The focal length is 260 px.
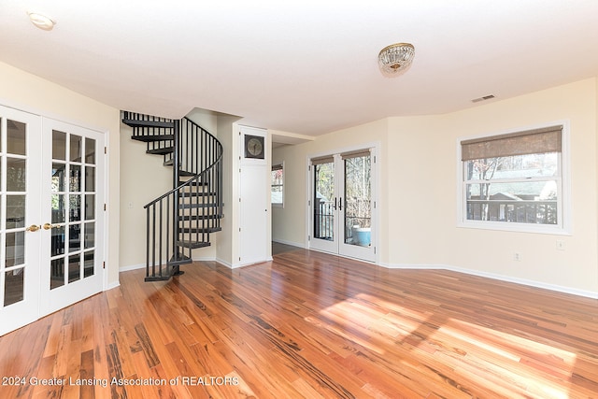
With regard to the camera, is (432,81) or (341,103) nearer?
(432,81)

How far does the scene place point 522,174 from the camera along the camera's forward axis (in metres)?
3.60

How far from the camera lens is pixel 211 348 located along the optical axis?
2.11 m

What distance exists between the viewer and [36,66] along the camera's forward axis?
2.45m

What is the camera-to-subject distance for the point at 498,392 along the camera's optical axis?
5.36 ft

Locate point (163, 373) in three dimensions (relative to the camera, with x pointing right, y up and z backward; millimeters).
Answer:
(-945, -1208, -1806)

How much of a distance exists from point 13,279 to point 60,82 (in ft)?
6.70

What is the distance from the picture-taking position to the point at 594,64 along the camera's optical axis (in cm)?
266

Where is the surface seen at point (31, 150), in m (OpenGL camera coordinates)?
(-2.68, 0.49, -2.60)

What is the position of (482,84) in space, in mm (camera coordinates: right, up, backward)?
(2185, 1368, -3092)

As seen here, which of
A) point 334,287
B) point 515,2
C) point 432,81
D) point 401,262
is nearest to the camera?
point 515,2

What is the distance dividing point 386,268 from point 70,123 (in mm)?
4816

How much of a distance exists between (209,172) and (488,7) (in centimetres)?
403

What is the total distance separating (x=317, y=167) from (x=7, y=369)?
5.19m

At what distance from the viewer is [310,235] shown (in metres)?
6.02

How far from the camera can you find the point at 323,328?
242 centimetres

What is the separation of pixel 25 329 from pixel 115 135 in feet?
7.80

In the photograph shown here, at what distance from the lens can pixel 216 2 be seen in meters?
1.72

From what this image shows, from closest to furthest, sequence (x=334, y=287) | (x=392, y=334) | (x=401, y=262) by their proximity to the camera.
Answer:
1. (x=392, y=334)
2. (x=334, y=287)
3. (x=401, y=262)

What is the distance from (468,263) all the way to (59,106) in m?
5.80

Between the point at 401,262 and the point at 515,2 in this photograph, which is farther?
the point at 401,262

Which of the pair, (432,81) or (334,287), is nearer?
(432,81)

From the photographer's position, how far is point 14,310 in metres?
2.44
